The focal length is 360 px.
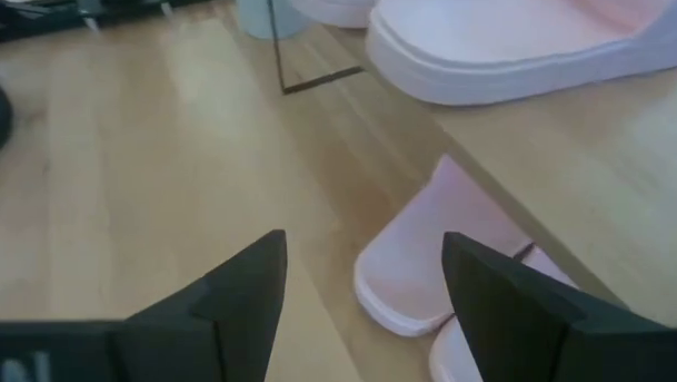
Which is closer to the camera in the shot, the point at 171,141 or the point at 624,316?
the point at 624,316

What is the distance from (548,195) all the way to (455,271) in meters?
0.088

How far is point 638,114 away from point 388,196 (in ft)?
0.650

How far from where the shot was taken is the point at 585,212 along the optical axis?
0.493 feet

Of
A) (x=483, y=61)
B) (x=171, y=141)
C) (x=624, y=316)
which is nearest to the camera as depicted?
(x=624, y=316)

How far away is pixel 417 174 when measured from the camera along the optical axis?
36.0cm

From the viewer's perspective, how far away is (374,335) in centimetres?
26.5

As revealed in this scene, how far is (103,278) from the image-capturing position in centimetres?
29.5

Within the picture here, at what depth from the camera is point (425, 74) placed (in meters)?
0.176

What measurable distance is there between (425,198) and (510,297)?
0.242 m

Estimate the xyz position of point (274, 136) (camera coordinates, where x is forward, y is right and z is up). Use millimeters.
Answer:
(398, -72, 61)

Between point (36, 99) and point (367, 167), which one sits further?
point (36, 99)

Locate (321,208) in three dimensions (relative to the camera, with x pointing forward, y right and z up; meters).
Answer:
(0.336, -0.016, -0.017)

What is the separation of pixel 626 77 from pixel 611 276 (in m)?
0.131

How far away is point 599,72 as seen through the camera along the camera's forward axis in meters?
0.189

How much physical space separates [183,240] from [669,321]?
318 mm

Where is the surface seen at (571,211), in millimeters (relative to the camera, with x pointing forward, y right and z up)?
(151, 99, -8)

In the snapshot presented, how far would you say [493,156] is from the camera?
6.69 inches

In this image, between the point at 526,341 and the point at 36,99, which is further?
the point at 36,99

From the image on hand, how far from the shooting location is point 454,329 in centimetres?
25.6

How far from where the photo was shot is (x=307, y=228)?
323 mm

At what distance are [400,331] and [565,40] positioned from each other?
0.664ft

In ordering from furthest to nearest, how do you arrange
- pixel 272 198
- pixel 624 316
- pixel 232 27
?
1. pixel 232 27
2. pixel 272 198
3. pixel 624 316
